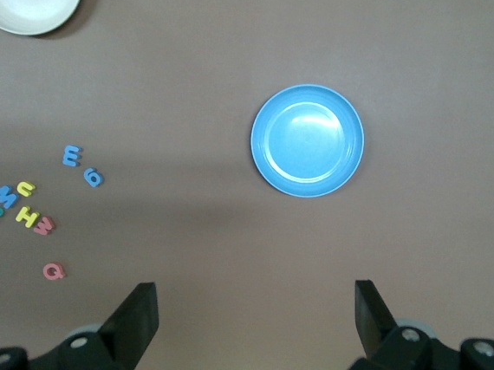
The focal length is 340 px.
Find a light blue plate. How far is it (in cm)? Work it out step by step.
Position in the image: (307, 139)
Edge pixels: (267, 101), (347, 181)
Size in the image = √((347 - 267)² + (181 - 101)²) = 113 px
Real size ≈ 19.9 cm
Distance = focal length · real size / size in the image = 340 · 19.9 / 113 = 59.9 cm
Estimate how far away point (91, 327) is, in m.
0.65
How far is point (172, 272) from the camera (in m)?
0.64
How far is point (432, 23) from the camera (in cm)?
59.1
